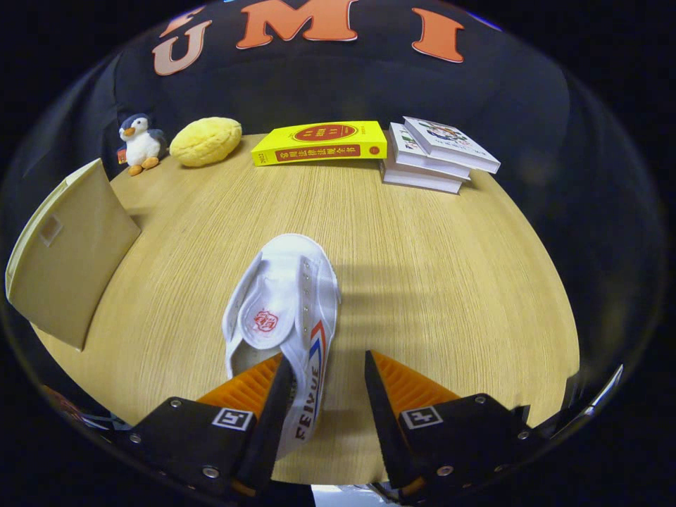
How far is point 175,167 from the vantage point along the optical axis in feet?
1.44

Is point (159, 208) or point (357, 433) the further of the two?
point (159, 208)

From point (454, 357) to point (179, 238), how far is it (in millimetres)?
404

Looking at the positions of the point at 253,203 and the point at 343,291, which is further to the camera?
the point at 253,203

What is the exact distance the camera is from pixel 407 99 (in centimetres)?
48.2

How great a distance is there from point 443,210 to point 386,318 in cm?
24.4

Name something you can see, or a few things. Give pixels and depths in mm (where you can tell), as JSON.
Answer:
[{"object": "wooden table", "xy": [446, 282], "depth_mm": 262}, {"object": "small plush penguin", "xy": [140, 142]}, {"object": "yellow round cushion", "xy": [205, 140], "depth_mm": 368}, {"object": "yellow book", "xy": [320, 142], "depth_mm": 387}, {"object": "beige storage box", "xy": [70, 256]}]

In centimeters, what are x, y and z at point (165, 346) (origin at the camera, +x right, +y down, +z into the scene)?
(-19.0, 11.7, 18.2)

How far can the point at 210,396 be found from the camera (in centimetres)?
7.8

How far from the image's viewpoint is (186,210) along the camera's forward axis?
33.1cm

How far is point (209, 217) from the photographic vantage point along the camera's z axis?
1.049 feet

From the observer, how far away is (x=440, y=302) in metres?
0.24

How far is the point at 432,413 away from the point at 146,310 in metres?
0.31

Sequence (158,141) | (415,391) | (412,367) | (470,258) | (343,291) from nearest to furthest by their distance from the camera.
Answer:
1. (415,391)
2. (412,367)
3. (343,291)
4. (470,258)
5. (158,141)

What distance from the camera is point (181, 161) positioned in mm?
395

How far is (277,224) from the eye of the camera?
0.31m

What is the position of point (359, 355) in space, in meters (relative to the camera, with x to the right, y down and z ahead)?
(0.021, 0.110, 0.199)

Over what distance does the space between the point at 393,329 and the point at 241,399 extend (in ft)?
0.56
